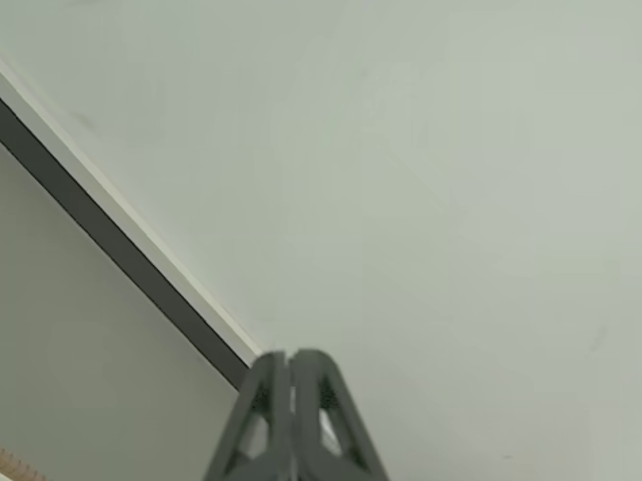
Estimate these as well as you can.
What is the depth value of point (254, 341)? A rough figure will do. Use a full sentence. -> The distance between the lens and point (254, 341) is 0.84m.
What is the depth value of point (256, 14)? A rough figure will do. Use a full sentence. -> The distance between the lens and point (256, 14) is 0.64m.
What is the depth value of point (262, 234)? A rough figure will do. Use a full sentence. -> The distance between the lens and point (262, 234) is 0.76m.
